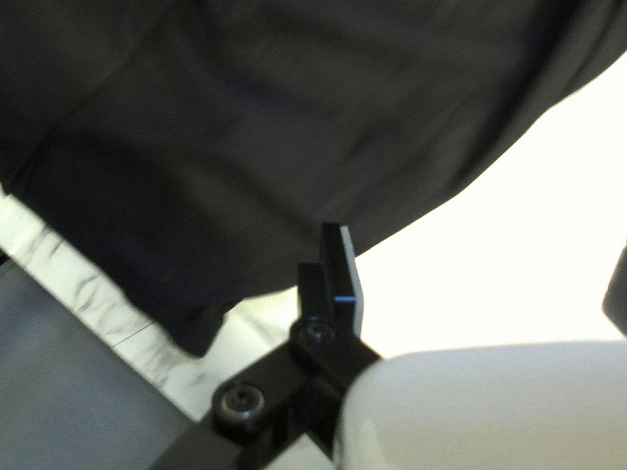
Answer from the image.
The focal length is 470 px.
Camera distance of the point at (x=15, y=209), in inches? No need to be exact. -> In camera coordinates, the point at (x=15, y=209) has a depth of 15 inches.
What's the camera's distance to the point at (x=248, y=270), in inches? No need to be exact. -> The depth of the point at (x=248, y=270) is 14 inches.
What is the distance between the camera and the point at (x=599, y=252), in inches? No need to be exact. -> In this image, the depth of the point at (x=599, y=252) is roughly 12 inches.
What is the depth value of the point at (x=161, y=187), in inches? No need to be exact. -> In this image, the depth of the point at (x=161, y=187) is roughly 13 inches.
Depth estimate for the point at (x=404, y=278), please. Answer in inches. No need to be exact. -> The point at (x=404, y=278) lies at roughly 14 inches from the camera.
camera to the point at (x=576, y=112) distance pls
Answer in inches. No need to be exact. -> The distance between the camera and the point at (x=576, y=112) comes out to 11 inches.
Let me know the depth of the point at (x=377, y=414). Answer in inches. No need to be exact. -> The depth of the point at (x=377, y=414) is 3 inches.
